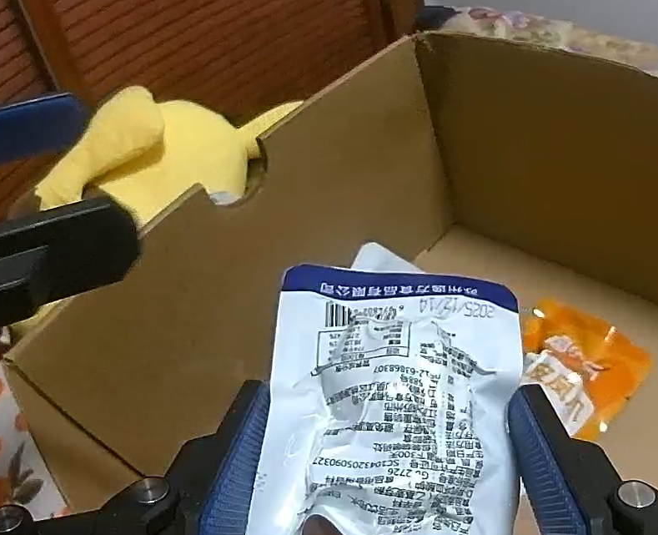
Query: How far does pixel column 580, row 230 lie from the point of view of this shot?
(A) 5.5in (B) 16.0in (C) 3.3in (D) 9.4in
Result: (D)
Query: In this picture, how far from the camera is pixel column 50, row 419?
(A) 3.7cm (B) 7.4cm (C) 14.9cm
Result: (C)
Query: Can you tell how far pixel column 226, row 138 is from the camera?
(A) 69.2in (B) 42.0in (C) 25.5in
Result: (C)
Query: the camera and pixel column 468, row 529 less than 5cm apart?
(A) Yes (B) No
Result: (B)
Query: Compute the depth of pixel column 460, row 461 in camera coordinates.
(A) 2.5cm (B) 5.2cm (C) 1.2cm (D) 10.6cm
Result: (D)
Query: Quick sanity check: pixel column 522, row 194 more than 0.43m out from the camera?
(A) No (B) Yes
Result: (A)
